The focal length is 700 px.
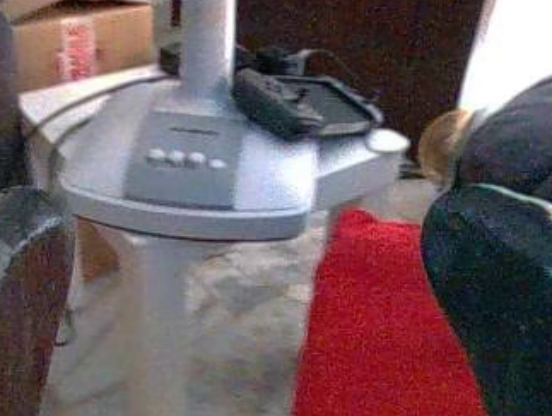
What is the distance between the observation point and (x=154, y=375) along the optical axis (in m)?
0.753

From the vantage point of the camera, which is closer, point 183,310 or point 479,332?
point 479,332

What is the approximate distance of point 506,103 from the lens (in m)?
0.440

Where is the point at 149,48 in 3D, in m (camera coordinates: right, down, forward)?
(-0.181, -0.226, 0.957)

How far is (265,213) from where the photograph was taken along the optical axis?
62.5cm

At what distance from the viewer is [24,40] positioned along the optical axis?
84.7 centimetres

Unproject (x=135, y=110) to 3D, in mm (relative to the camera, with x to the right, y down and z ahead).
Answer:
(-151, -104, 723)

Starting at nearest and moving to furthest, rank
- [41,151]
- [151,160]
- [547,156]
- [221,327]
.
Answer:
[547,156], [151,160], [41,151], [221,327]

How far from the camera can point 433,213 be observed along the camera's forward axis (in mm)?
108

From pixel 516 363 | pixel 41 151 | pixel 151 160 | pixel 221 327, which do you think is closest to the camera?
pixel 516 363

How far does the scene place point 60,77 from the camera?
898mm

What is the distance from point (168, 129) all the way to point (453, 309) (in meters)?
0.605

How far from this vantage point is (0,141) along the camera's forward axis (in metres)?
0.800

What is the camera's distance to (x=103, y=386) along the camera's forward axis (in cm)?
91.0

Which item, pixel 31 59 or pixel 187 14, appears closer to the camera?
pixel 187 14

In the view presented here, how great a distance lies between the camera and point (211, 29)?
68.5cm

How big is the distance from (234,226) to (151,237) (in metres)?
0.080

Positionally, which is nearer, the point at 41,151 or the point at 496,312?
the point at 496,312

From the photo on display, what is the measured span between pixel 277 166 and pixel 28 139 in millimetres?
334

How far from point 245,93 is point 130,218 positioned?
0.180 metres

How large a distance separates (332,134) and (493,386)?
26.70 inches

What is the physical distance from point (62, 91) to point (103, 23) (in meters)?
0.117

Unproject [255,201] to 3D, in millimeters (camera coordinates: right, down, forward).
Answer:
(-20, -7, 630)
